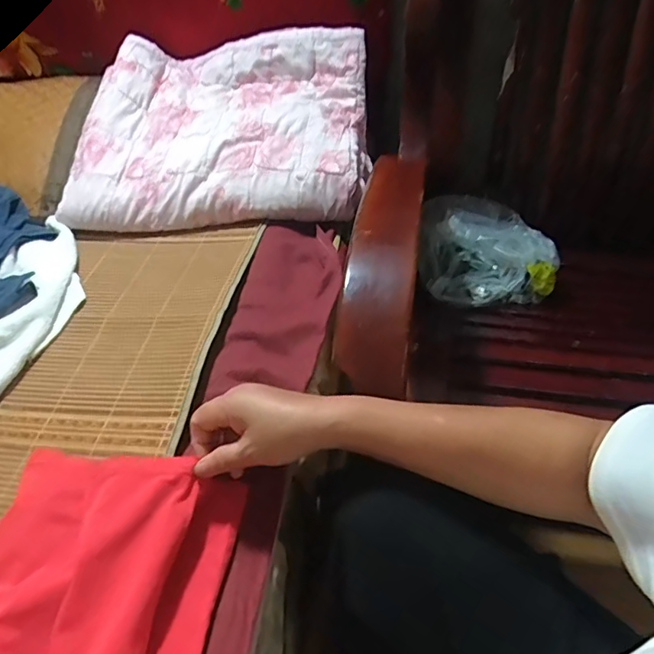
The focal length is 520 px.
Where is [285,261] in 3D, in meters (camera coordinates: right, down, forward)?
(-0.055, -0.086, 0.680)

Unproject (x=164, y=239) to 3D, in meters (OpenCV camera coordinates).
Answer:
(-0.234, -0.126, 0.746)

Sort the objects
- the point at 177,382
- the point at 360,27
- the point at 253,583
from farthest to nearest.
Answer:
the point at 360,27 → the point at 177,382 → the point at 253,583

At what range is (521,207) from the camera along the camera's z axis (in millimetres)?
1091

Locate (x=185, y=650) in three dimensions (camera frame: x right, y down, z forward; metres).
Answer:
(-0.104, 0.239, 0.381)

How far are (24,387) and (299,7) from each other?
69.9 cm

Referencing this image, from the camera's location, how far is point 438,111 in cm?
93.3

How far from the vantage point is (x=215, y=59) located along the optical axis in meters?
0.856

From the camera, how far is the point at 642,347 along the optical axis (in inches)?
28.96

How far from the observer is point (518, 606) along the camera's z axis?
390mm

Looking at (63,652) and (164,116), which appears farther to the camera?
(164,116)

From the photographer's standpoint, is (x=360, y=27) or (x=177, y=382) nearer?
(x=177, y=382)

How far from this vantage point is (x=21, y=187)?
32.41 inches

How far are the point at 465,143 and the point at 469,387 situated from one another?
1.623ft

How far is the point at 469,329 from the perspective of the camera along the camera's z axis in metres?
0.783

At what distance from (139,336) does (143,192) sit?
25.4 centimetres

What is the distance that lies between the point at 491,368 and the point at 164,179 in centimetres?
53.2

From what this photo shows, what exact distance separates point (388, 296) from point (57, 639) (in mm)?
377

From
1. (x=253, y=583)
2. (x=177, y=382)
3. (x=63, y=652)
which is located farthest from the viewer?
(x=177, y=382)

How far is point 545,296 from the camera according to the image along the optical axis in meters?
0.828

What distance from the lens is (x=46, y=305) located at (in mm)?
632

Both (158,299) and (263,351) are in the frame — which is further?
(158,299)

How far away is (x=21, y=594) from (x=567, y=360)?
67.6 cm
